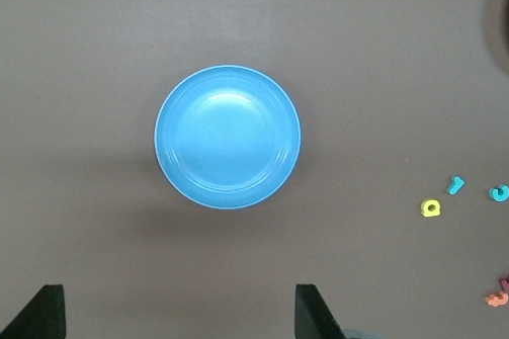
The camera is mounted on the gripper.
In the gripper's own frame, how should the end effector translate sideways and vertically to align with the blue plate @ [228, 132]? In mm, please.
Right by 41mm; up by 45mm.
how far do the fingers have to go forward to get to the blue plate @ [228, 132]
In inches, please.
15.4in.
